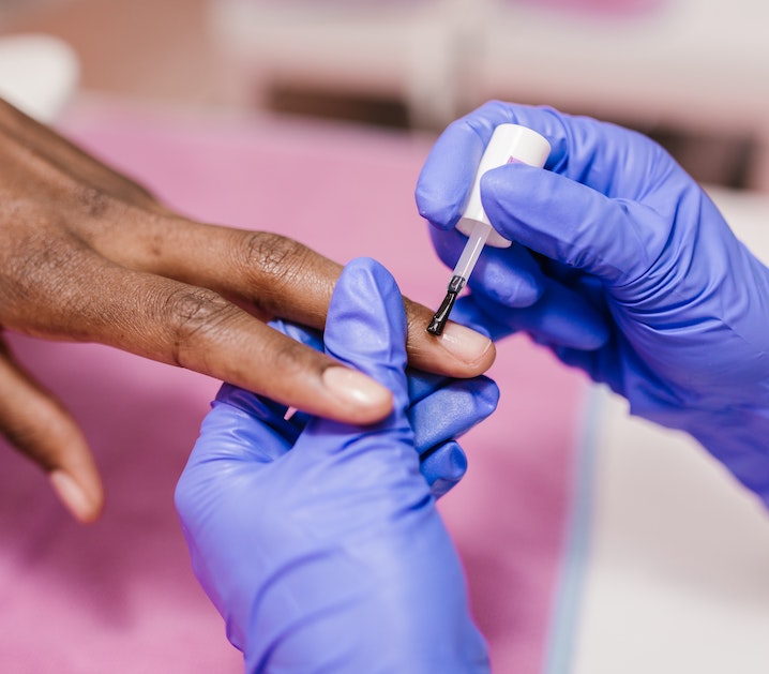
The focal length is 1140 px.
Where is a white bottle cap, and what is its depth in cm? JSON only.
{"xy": [500, 155], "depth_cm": 26.0}
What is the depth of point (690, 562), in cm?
30.7
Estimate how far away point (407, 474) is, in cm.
24.1
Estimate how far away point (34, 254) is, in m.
0.280
